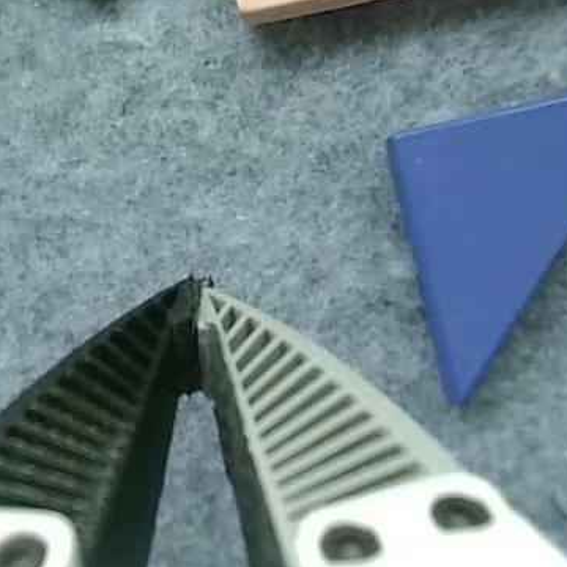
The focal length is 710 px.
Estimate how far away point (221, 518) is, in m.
0.131
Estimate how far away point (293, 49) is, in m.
0.135
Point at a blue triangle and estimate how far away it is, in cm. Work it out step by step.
Location: (496, 186)
Endpoints: (394, 136), (563, 243)
Size in the image = √((563 − 394)² + (243 − 136)²) = 200 px
Physical size ≈ 3.2 cm
Depth = focal length × physical size ÷ size in the image = 710 × 3.2 ÷ 200 = 11.4 cm
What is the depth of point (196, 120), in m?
0.137
